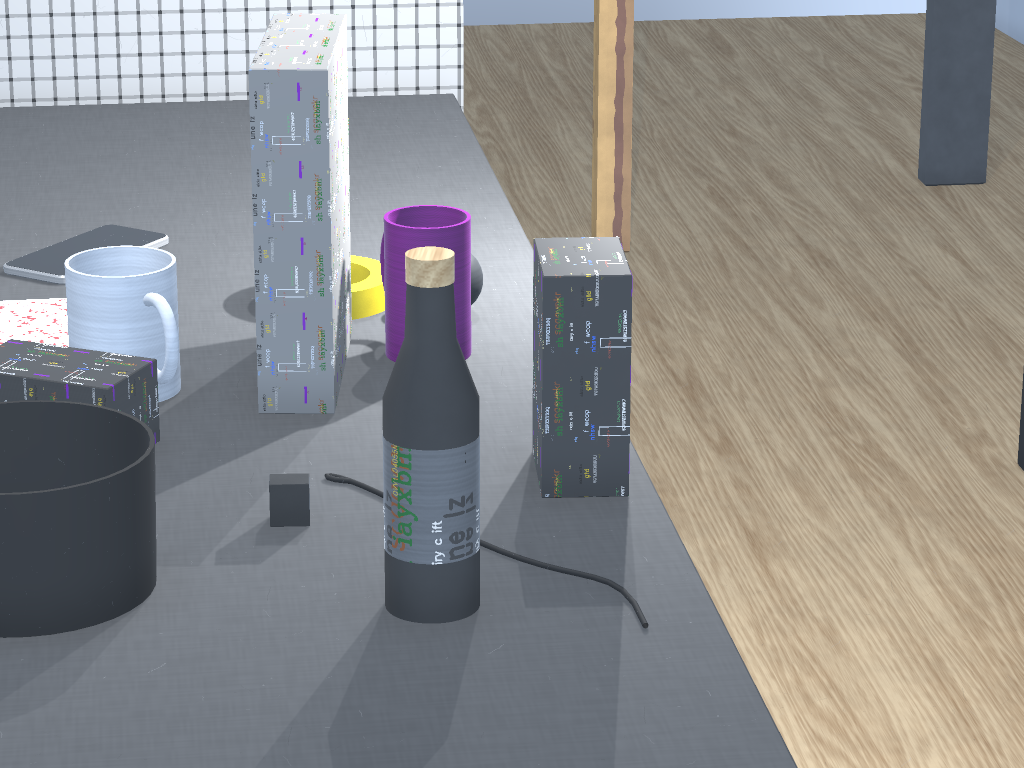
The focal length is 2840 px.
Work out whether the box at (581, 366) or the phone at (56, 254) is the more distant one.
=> The phone.
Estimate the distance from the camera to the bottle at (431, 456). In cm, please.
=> 173 cm.
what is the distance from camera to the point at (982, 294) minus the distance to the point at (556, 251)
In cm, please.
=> 271 cm.
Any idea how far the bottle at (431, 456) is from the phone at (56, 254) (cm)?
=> 85 cm.
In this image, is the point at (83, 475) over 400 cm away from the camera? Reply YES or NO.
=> NO.
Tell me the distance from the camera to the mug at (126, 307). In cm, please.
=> 211 cm.
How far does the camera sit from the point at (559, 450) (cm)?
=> 196 cm.
